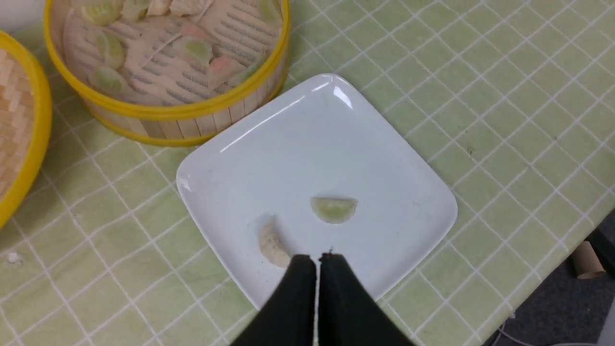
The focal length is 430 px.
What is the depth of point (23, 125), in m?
0.41
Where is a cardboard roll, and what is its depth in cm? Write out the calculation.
Pixel: (586, 259)
Endpoints: (574, 268), (597, 256)
Apparent span = sqrt((597 - 574)^2 + (268 - 256)^2) = 26 px
Physical span: about 6.5 cm
Distance = focal length * physical span / apparent span = 430 * 6.5 / 26 = 107.5 cm
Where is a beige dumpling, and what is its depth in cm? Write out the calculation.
Pixel: (272, 242)
Endpoints: (264, 225), (281, 267)
Apparent span = sqrt((281 - 264)^2 + (267 - 225)^2) = 45 px
Physical span: about 4.5 cm
Distance = focal length * physical span / apparent span = 430 * 4.5 / 45 = 43.0 cm
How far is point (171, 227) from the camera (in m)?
0.45
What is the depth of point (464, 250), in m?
0.46
